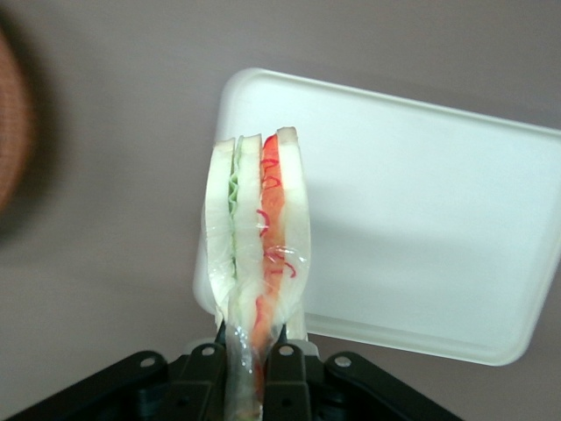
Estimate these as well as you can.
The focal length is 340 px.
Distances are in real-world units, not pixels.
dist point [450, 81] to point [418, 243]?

171 mm

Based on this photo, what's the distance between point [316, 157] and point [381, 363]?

255 mm

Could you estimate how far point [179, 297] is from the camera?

390 mm

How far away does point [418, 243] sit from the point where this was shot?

373 mm

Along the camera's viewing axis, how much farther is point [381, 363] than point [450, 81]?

60 mm

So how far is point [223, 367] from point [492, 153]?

360 mm

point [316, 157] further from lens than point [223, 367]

yep

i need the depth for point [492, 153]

355 mm

